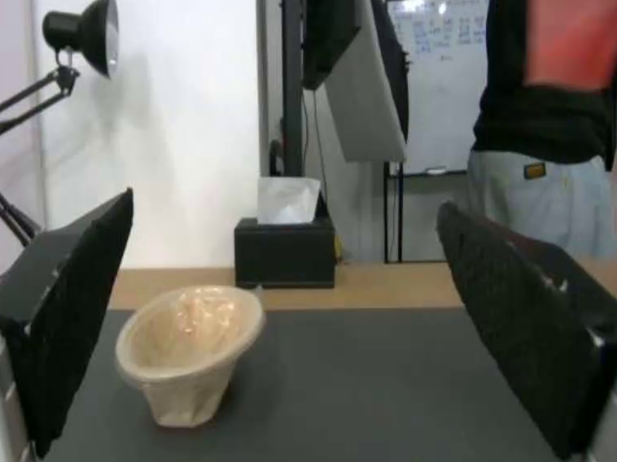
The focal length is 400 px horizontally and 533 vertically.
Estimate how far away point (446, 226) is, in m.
0.131
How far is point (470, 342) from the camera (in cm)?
54.5
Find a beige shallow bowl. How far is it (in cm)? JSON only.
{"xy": [179, 349], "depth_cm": 48.5}
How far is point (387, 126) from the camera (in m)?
1.885
